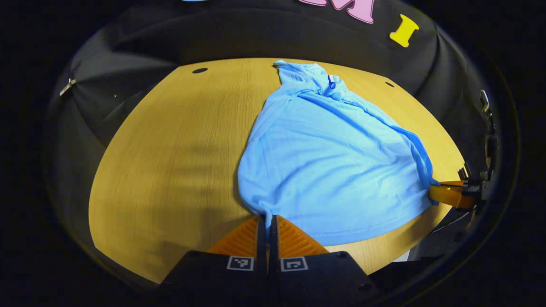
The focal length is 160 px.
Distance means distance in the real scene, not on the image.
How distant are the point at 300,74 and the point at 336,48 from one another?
0.311 metres

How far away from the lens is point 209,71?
367 mm

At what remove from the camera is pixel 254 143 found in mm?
204

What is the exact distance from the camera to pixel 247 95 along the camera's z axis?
28.8cm

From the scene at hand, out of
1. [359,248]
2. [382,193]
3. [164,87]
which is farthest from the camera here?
[164,87]

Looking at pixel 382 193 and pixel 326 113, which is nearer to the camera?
pixel 382 193

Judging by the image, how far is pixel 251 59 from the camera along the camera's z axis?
44.6 centimetres

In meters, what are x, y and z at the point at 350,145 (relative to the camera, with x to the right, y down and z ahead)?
(0.125, -0.014, 0.224)

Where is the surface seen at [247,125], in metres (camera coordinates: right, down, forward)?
(-0.040, -0.049, 0.234)

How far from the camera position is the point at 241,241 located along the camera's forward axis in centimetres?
9.1

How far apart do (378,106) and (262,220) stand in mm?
425

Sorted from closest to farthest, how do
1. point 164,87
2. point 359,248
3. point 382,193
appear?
point 359,248
point 382,193
point 164,87

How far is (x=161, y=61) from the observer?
326 millimetres

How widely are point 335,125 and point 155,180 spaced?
30.2 centimetres

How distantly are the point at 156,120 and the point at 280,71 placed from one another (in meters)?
0.351

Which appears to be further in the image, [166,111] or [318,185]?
[166,111]

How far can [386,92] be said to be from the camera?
42.4 cm

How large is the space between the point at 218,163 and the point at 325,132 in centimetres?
17.2

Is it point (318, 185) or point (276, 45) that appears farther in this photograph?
point (276, 45)

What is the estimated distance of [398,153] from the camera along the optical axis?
217 mm

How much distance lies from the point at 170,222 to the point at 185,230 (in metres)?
0.023

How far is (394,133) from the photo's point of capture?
0.255 m

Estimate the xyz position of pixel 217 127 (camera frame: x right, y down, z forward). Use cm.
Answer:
(-8.7, -4.6, 22.7)
